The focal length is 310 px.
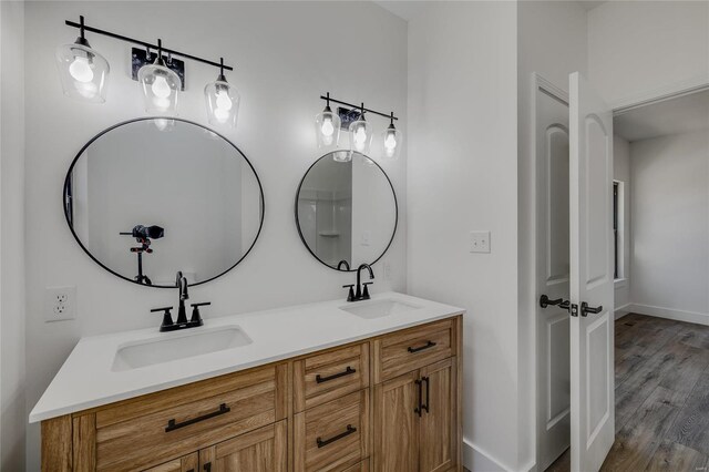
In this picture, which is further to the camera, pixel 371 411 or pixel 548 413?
pixel 548 413

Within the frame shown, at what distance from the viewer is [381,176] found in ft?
6.79

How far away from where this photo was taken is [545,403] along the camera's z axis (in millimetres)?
1773

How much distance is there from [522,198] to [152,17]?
1.91 metres

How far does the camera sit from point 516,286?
1567 mm

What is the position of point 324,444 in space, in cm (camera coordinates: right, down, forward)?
(-11, 76, 114)

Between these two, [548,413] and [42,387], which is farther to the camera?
[548,413]

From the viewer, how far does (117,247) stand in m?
1.26

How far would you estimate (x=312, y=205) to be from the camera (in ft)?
5.82

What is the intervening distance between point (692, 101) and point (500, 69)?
3179 mm

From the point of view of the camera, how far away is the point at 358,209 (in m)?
1.98

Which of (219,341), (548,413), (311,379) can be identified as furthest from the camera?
(548,413)

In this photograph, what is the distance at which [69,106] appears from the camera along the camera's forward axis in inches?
46.6

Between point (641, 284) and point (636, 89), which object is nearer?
point (636, 89)

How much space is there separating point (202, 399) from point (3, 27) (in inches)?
51.4

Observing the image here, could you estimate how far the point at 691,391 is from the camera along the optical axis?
2.51 meters

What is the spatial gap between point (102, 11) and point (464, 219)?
1.92 metres

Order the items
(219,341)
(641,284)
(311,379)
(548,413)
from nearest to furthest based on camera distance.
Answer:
(311,379) < (219,341) < (548,413) < (641,284)

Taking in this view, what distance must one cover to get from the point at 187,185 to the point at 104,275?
486 mm

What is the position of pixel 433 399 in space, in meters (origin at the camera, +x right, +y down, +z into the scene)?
(0.37, 0.77, 1.46)

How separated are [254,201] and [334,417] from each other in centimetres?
104

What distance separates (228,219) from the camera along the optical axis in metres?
1.51

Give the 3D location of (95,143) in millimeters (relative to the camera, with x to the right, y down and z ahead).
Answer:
(-1017, -364, 1223)
